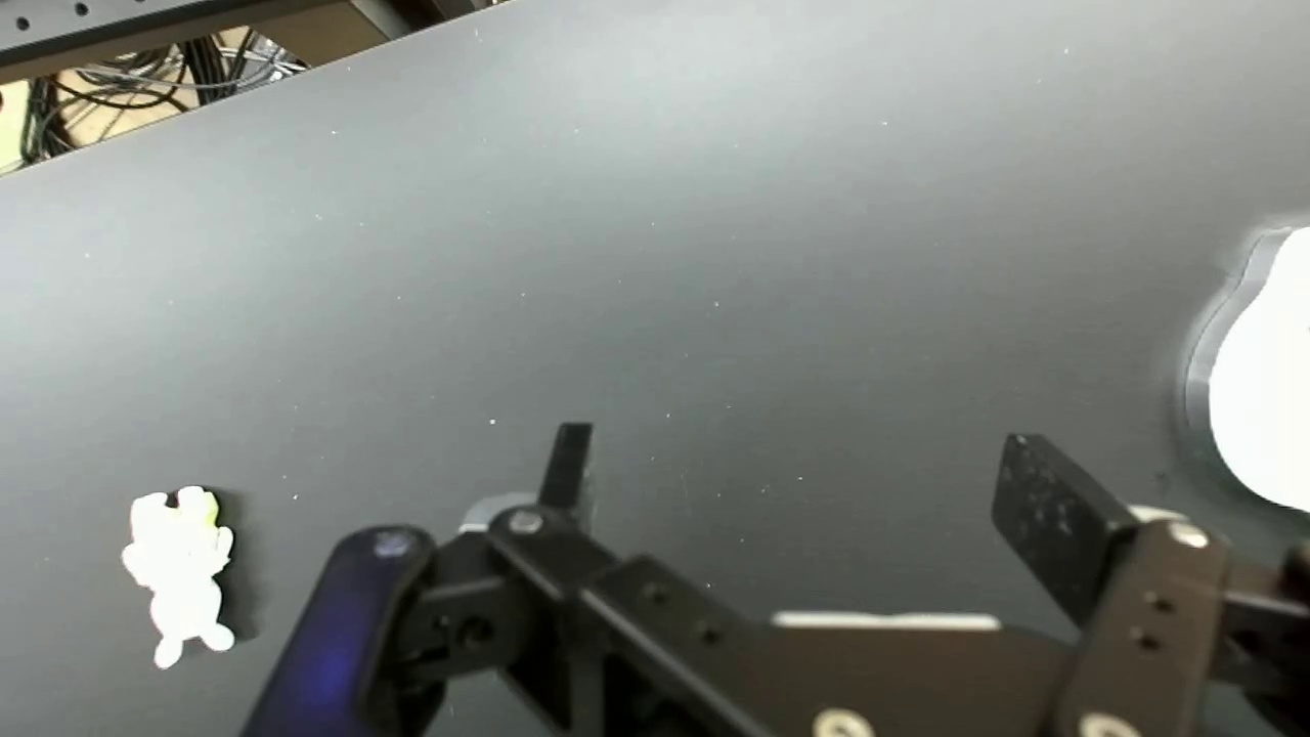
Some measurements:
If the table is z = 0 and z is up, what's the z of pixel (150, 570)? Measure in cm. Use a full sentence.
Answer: Measured up from the table, pixel (150, 570) is at 2.4 cm.
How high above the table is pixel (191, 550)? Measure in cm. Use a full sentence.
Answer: Measured up from the table, pixel (191, 550) is at 2.1 cm.
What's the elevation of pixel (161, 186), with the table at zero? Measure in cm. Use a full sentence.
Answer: Pixel (161, 186) is 0.0 cm above the table.
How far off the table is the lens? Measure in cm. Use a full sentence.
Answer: The camera is 42.9 cm above the table.
